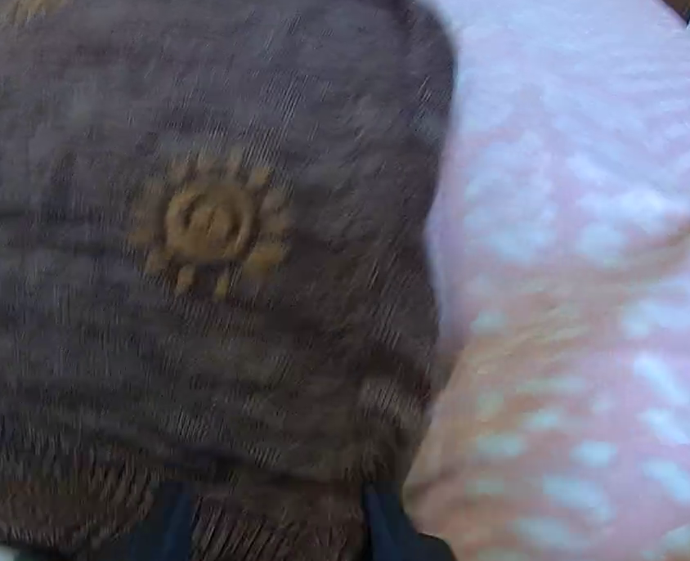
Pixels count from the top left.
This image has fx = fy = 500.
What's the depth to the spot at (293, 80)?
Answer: 20.2 cm
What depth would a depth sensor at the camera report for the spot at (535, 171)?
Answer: 19.9 cm
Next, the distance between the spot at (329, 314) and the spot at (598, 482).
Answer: 8.8 cm
